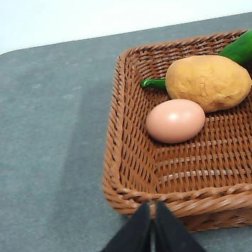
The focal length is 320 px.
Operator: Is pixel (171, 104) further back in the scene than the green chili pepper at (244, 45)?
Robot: No
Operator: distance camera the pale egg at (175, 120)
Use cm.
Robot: 30.7
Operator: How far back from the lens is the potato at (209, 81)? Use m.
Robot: 0.328
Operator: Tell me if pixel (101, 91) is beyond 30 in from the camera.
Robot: No
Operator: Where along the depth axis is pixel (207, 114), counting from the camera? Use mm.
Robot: 361
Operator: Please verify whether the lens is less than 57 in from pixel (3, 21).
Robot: Yes
